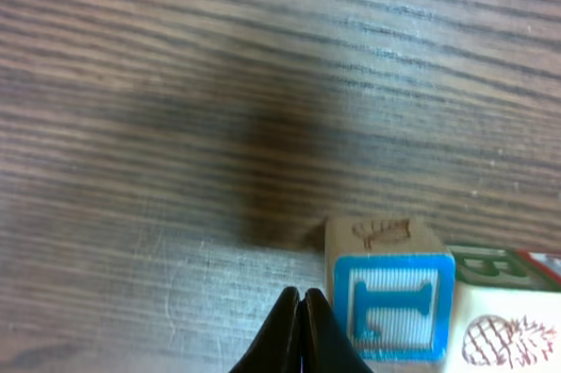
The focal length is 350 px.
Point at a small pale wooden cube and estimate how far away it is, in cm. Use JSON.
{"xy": [390, 260], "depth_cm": 8.4}
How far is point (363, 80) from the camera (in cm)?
10.3
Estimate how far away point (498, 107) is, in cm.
10.5
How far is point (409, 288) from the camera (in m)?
0.085
